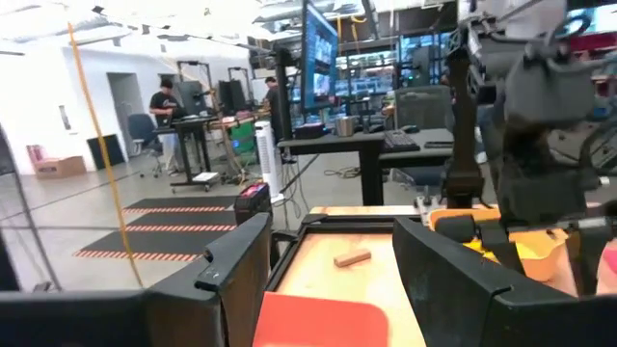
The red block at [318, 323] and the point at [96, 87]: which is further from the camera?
The point at [96, 87]
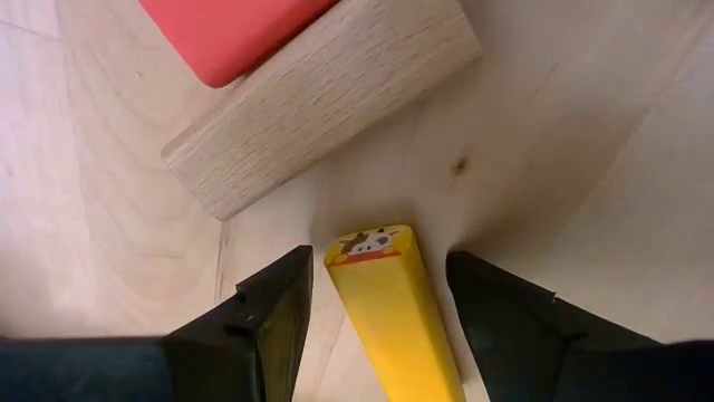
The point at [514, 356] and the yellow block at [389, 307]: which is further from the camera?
The yellow block at [389, 307]
